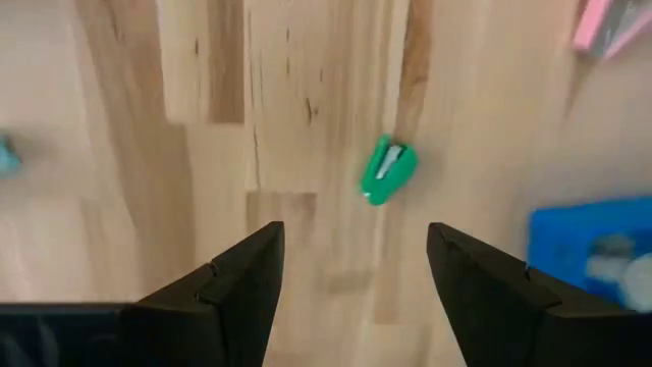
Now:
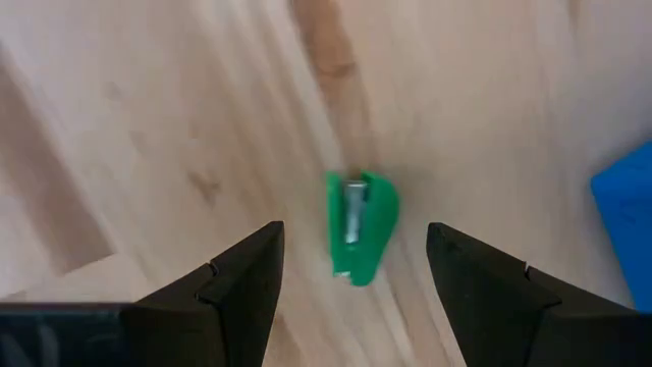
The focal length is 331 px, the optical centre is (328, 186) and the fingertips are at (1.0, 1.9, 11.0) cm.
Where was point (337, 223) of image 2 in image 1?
[375, 164]
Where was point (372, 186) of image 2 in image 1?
[405, 151]
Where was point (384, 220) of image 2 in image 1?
[403, 173]
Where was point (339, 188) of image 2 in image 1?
[386, 145]
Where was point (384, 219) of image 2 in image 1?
[403, 172]
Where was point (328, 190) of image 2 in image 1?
[379, 143]
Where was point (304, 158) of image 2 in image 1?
[373, 117]
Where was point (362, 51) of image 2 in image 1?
[434, 72]
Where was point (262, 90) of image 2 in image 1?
[368, 72]
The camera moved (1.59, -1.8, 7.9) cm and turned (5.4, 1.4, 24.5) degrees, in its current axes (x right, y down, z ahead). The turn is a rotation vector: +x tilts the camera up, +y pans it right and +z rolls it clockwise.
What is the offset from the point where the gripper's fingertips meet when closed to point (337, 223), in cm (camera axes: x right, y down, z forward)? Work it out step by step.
Match in image 1: (375, 164)
Lens distortion: small
Without the rotation = (375, 164) rotated by (-5.4, -1.4, -24.5) degrees = (360, 179)
Shift in y = 179 - 223 = -44 px
Pixels from centre = 179 - 186 = -7 px
Depth = (focal length · move down - pixels from centre · move ahead) / shift = (331 · (-1.8) - (-7) · 7.9) / (-44) = (-595.8 - (-55.3)) / (-44) = -540.5 / (-44) = 12.3 cm
Right of the camera = (x - centre x) · depth / focal length = (337 - 328) · 12.3 / 331 = 0.3 cm
Down from the camera = (y - centre y) · depth / focal length = (223 - 186) · 12.3 / 331 = 1.4 cm
Offset = (right, down, depth) - fingertips = (0.3, 1.4, 12.3) - (1.0, 1.9, 11.0) = (-0.7, -0.5, 1.3) cm
Would the fingertips close on that exact spot? maybe
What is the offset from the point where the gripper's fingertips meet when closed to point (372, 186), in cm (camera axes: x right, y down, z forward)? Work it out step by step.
Match in image 1: (405, 151)
Lens distortion: small
Without the rotation = (405, 151) rotated by (-5.4, -1.4, -24.5) degrees = (381, 155)
Shift in y = 155 - 186 = -31 px
Pixels from centre = 155 - 186 = -31 px
Depth = (focal length · move down - pixels from centre · move ahead) / shift = (331 · (-1.8) - (-31) · 7.9) / (-31) = (-595.8 - (-244.9)) / (-31) = -350.9 / (-31) = 11.3 cm
Right of the camera = (x - centre x) · depth / focal length = (372 - 328) · 11.3 / 331 = 1.5 cm
Down from the camera = (y - centre y) · depth / focal length = (186 - 186) · 11.3 / 331 = 0.0 cm
Offset = (right, down, depth) - fingertips = (1.5, 0.0, 11.3) - (1.0, 1.9, 11.0) = (0.5, -1.9, 0.3) cm
Would the fingertips close on that exact spot? maybe
